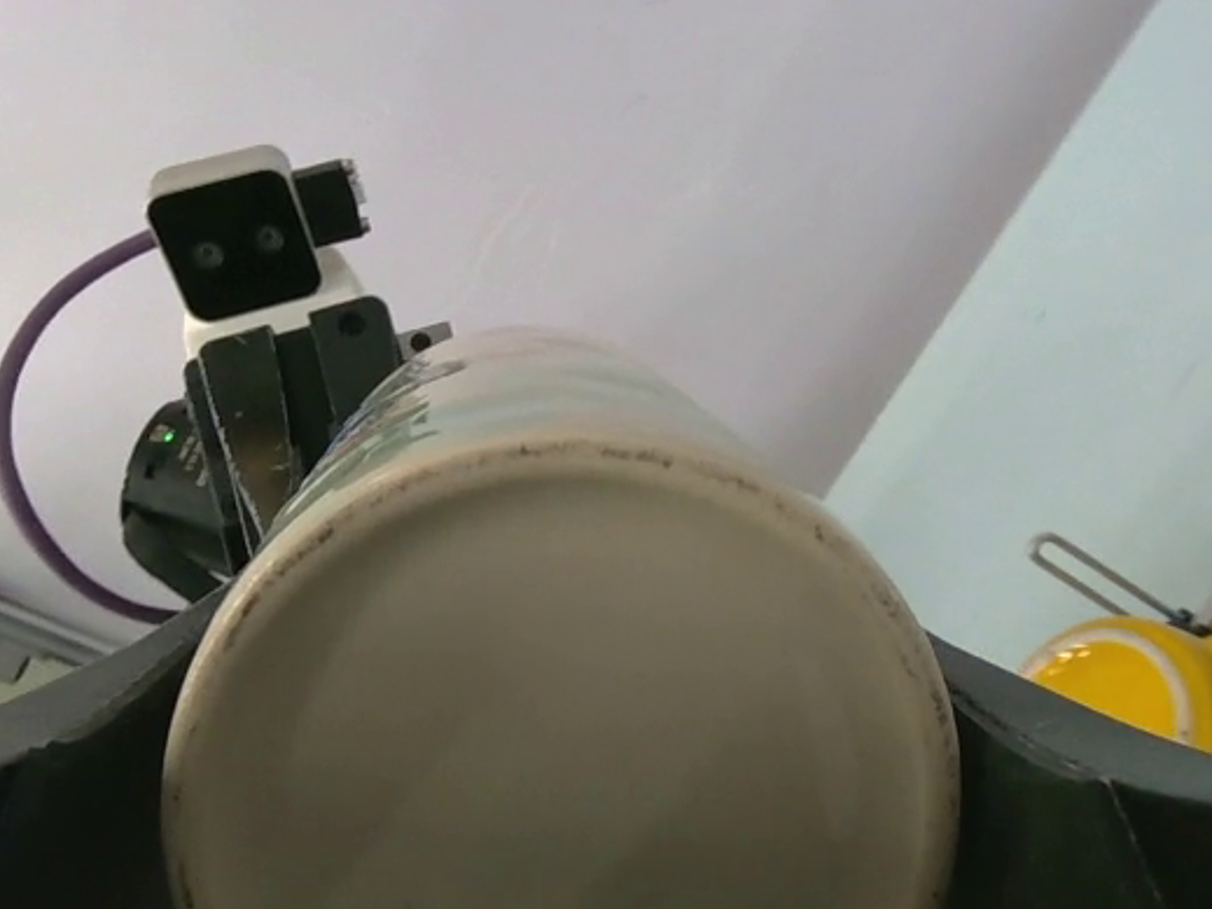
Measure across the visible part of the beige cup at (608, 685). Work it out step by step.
Physical size ≈ 6.9 cm
Edges: (187, 685), (942, 685)
Size in the image = 942 - 187 = 755 px
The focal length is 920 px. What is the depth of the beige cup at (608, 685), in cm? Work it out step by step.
Depth = focal length * physical size / size in the image = 920 * 6.9 / 755 = 8.4 cm
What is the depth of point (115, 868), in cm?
8.5
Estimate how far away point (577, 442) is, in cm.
7.9
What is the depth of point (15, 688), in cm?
79.7
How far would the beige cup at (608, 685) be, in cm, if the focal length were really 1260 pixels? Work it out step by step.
Depth = focal length * physical size / size in the image = 1260 * 6.9 / 755 = 11.5 cm
